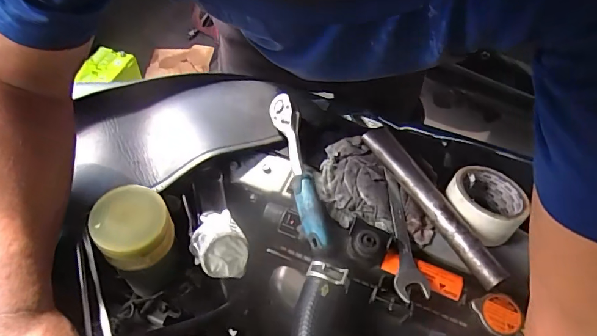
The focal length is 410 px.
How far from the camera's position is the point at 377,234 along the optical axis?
46.2 centimetres

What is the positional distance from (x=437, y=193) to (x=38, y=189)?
429 mm

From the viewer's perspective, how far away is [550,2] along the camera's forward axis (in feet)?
0.664

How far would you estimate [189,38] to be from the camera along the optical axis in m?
2.178

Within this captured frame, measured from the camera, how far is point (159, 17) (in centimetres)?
210.6

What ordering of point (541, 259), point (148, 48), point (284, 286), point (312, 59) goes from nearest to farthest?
point (541, 259)
point (312, 59)
point (284, 286)
point (148, 48)

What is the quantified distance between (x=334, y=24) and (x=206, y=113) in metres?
0.339

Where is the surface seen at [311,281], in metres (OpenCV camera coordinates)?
(0.015, 0.129, 0.463)

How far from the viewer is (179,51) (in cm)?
210.2

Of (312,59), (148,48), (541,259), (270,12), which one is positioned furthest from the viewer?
(148,48)

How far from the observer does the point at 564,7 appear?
0.648 ft

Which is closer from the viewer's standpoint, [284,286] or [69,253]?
[69,253]

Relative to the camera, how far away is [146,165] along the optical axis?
0.512 meters

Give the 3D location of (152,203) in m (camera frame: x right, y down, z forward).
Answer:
(-0.155, 0.037, 0.435)

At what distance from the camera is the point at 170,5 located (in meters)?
2.124

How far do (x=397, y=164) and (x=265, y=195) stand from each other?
0.579 feet

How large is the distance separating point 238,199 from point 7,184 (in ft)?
0.817

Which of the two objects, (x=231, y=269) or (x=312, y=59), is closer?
(x=312, y=59)

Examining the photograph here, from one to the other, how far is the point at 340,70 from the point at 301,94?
11.03 inches

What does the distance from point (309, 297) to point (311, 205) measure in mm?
103

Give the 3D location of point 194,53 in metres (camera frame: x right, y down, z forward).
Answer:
(-0.519, -0.571, 2.040)

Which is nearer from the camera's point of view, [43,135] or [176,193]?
[43,135]

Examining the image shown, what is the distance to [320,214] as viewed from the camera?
18.64 inches
